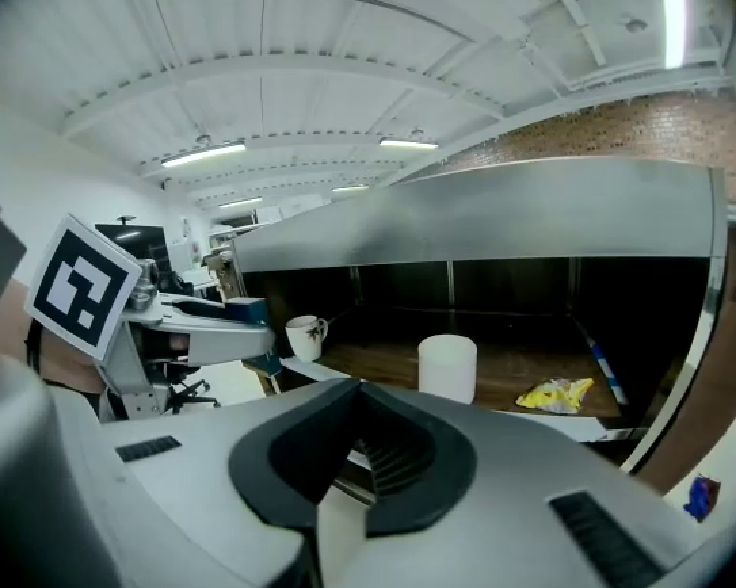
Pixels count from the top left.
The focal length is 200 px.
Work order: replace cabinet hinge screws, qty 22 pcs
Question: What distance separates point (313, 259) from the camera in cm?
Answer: Approximately 27.2 cm.

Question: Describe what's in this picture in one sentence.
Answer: A gripper faces a dark, metal-framed shelf holding a mug with a printed design, a plain white cylinder and a crumpled yellow wrapper, in a white-ceilinged workspace.

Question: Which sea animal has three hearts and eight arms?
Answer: An octopus has three hearts and eight arms.

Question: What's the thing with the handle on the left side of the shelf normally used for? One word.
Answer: Drinking

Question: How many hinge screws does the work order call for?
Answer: It calls for 22 pcs.

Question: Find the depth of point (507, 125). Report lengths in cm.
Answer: Approximately 232.5 cm.

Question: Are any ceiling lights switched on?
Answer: Yes, several of the ceiling lights are on.

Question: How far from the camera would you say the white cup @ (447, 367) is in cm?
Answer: Approximately 24.7 cm.

